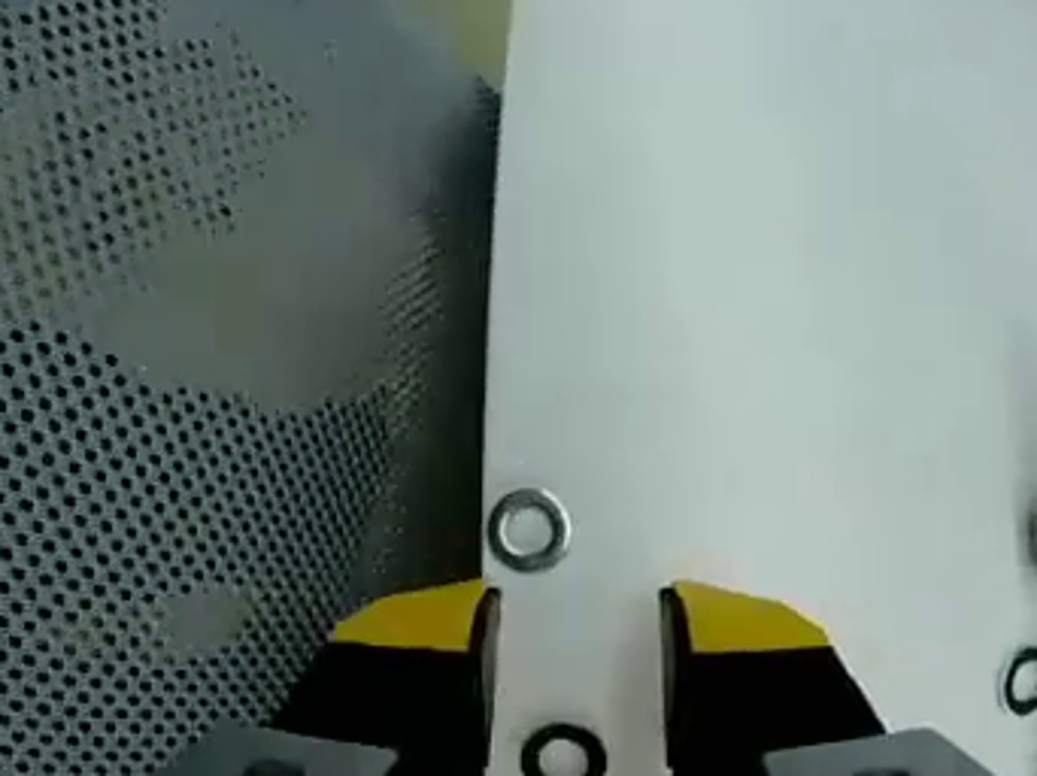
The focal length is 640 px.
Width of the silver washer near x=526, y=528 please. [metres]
It's about 0.020 m across.

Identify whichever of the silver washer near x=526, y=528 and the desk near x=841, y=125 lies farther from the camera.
The more distant is the desk.

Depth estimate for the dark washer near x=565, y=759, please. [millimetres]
118 mm or so.

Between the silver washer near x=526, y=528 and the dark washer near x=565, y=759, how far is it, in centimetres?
Around 5.6 cm.

